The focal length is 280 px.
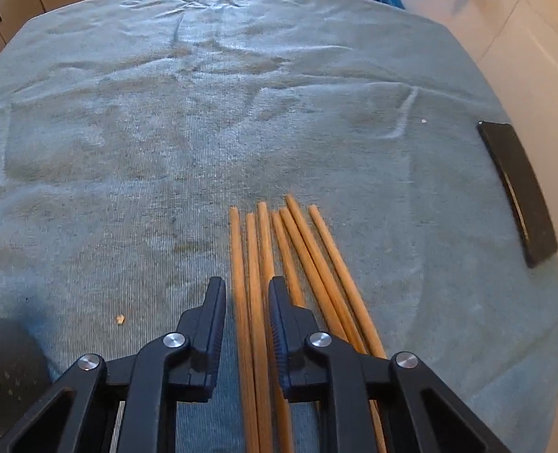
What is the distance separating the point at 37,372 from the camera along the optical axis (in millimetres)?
101

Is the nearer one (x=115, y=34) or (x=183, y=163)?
(x=183, y=163)

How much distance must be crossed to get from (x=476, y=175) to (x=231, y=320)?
0.813 ft

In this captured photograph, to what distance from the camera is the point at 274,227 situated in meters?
0.169

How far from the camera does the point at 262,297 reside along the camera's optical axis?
0.508ft

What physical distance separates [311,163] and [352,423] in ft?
0.539

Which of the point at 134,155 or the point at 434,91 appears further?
the point at 434,91

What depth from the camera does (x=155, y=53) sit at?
0.682 feet

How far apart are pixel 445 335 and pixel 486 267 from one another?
0.244 ft

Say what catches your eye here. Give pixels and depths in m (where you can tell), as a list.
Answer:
- black smartphone (519, 189)
- blue-grey towel-covered table (139, 144): 0.174 m

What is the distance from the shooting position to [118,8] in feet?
0.763

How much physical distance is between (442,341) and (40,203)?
0.300 metres

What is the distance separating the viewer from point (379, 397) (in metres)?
0.070

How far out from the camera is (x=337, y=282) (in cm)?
16.6

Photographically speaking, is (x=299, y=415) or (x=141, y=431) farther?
(x=299, y=415)

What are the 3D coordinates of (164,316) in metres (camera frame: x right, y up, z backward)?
(-0.062, -0.051, -0.142)

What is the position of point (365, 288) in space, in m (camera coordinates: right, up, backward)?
(0.054, -0.038, -0.167)

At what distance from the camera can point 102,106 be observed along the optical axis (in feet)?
0.592
